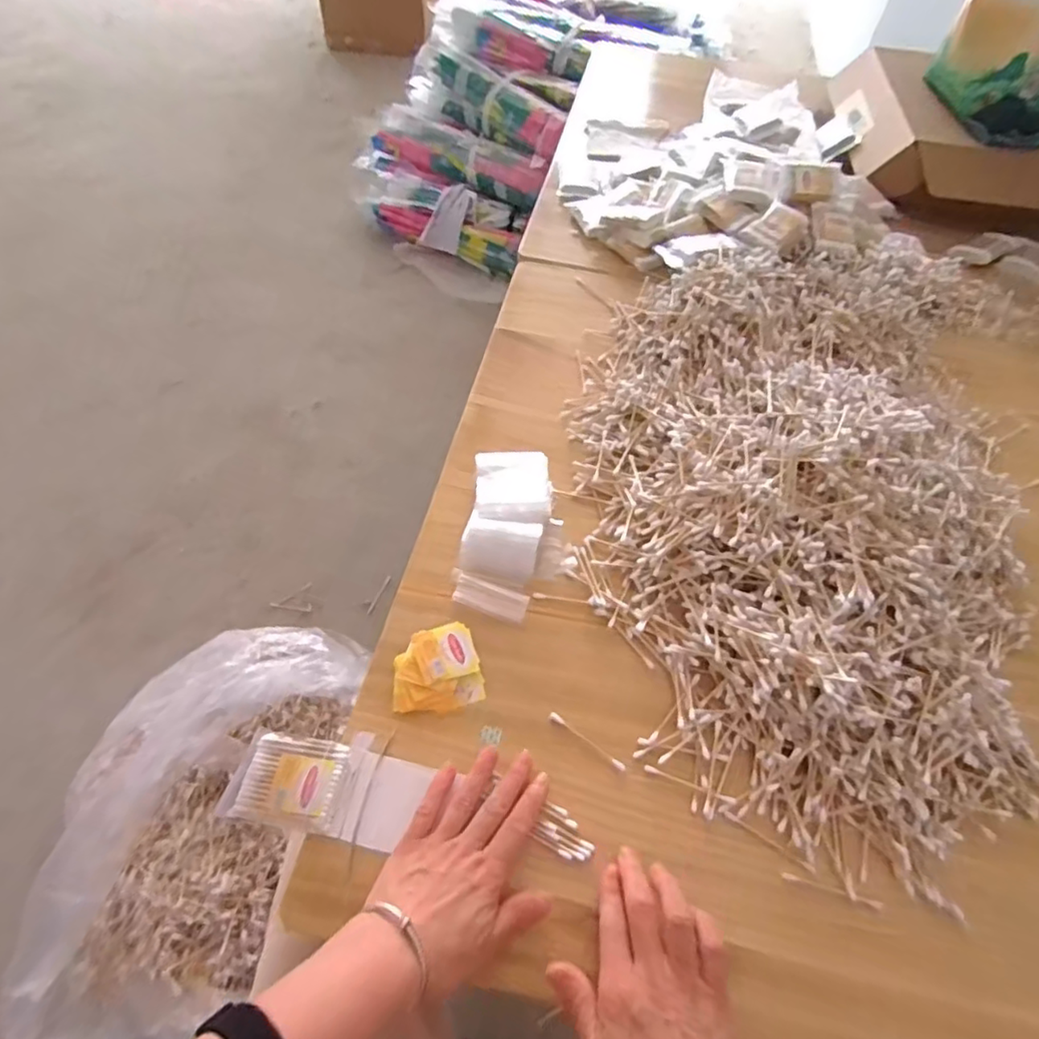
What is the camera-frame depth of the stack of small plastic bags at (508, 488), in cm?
58.2
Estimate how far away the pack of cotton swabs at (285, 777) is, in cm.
45.0
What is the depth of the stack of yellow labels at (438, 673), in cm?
50.3
